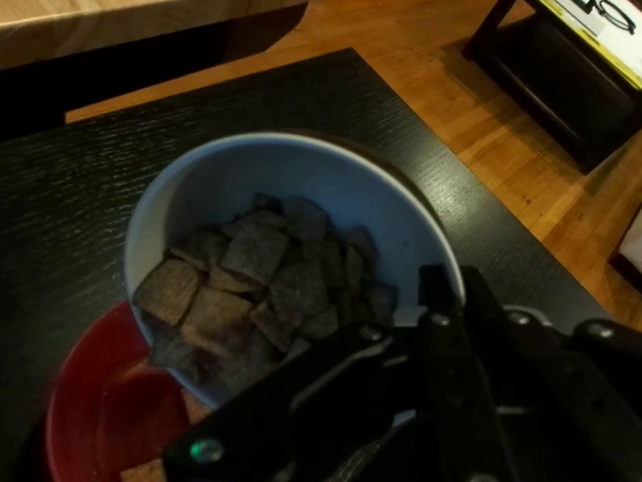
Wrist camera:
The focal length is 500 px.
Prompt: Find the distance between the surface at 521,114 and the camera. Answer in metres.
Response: Maybe 2.198 m.

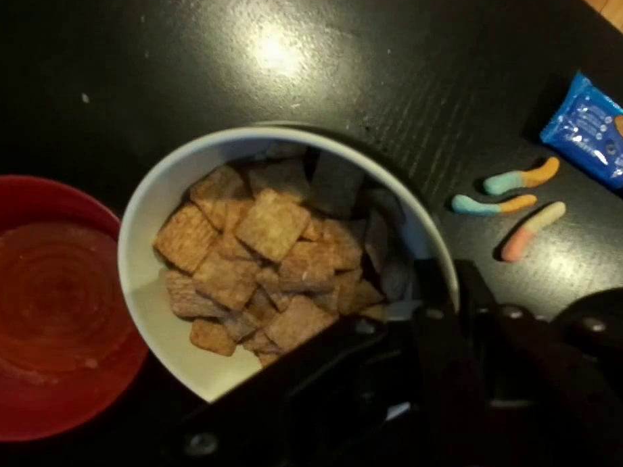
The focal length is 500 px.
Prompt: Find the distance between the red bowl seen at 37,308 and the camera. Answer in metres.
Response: Maybe 0.286 m.

